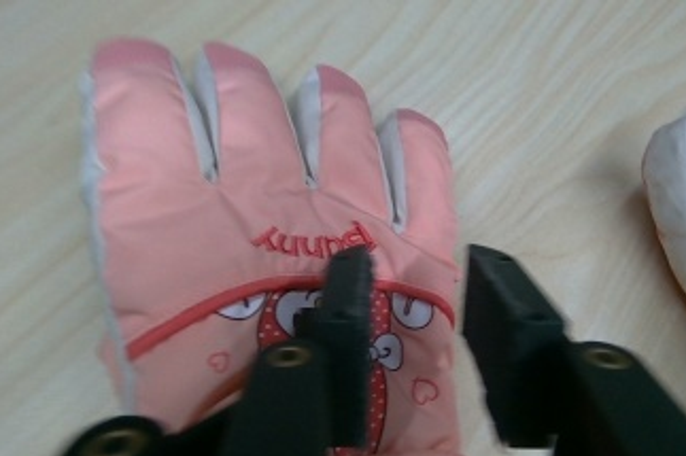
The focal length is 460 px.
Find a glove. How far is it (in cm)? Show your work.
Location: (230, 206)
Endpoints: (106, 294), (450, 256)
Apparent size = sqrt((450 - 106)**2 + (294 - 256)**2) = 346 px
Real size ~ 8.7 cm
Distance from the camera = focal length * real size / apparent size = 460 * 8.7 / 346 = 11.6 cm
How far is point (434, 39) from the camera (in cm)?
20.0
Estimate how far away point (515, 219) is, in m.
0.170
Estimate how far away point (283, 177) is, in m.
0.128
